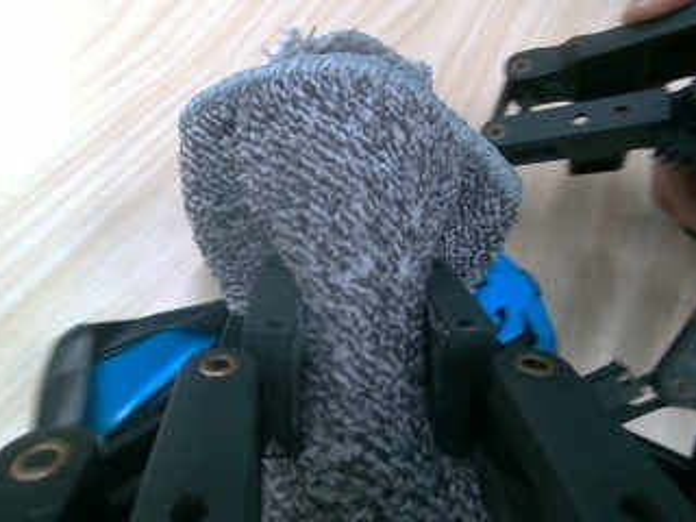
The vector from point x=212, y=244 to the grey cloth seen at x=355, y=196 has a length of 4 centimeters.
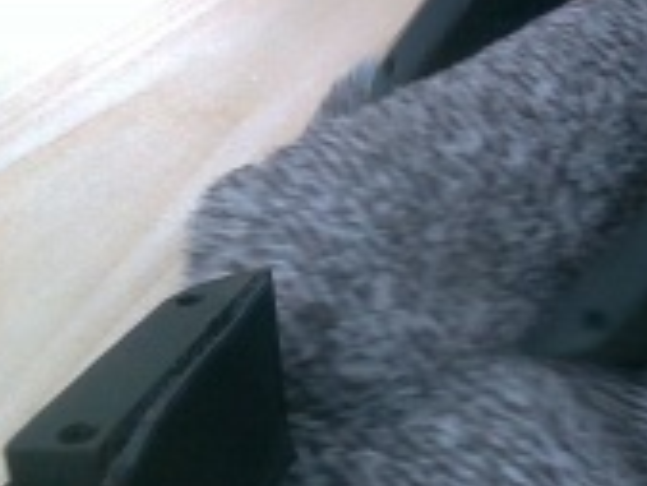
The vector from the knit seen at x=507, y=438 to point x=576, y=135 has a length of 5 centimeters.
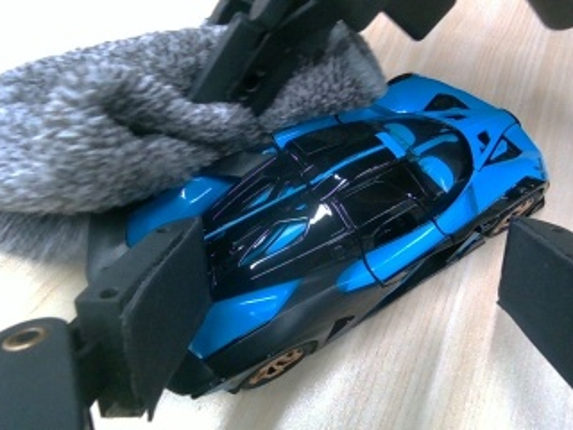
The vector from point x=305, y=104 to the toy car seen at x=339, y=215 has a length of 4 centimeters.
